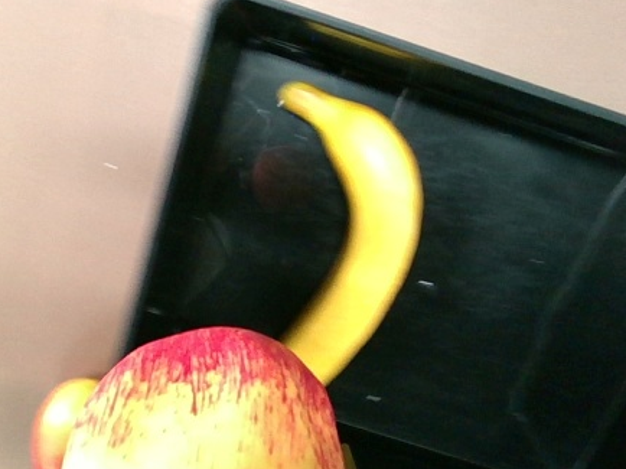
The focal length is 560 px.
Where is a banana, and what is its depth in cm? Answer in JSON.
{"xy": [375, 163], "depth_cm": 29.3}
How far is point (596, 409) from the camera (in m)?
0.37
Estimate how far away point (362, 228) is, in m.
0.30
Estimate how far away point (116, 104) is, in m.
0.33
